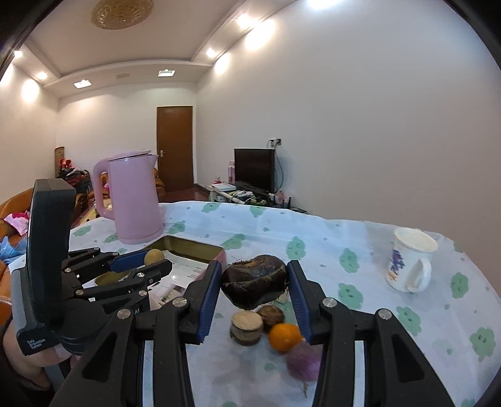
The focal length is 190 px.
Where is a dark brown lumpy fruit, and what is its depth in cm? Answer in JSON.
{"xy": [254, 280], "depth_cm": 10.0}
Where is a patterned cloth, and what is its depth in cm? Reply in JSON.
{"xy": [373, 287], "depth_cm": 28.2}
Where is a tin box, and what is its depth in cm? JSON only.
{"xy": [194, 247], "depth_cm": 36.4}
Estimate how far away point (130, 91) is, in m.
2.951
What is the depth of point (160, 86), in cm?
329.1
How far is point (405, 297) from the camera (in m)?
0.239
